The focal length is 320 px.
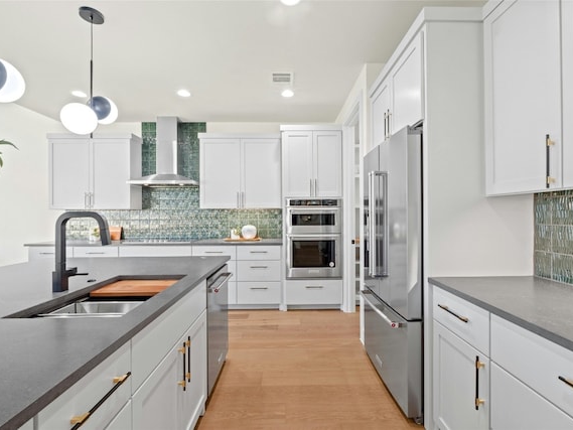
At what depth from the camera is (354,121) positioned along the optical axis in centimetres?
392

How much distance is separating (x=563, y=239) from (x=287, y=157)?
3.12 metres

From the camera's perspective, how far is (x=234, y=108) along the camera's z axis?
4.29 meters

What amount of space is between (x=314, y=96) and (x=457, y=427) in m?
3.43

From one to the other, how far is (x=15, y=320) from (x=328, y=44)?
2721mm

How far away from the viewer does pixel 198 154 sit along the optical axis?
4.86 metres

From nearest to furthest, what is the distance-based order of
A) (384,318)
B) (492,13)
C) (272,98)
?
(492,13), (384,318), (272,98)

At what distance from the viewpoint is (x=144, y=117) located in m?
4.71

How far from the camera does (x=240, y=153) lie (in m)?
4.49

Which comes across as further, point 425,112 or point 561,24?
point 425,112

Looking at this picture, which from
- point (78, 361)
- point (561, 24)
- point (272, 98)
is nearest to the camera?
point (78, 361)

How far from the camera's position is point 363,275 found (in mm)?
2994

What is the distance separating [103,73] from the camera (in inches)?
128

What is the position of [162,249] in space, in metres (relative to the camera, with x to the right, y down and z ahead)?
(-1.64, 0.46, 4.25)

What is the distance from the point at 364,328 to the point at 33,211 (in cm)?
486

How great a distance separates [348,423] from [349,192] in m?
2.71

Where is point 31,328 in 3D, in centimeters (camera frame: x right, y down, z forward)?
(-81, 36, 103)

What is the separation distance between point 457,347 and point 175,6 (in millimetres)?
2725

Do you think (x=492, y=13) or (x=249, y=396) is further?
(x=249, y=396)

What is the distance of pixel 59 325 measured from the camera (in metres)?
1.05

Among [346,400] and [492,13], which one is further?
[346,400]

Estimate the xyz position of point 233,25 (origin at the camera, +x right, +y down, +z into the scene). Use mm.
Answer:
(-405, -1447, 2429)

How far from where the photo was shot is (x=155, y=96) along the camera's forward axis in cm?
388
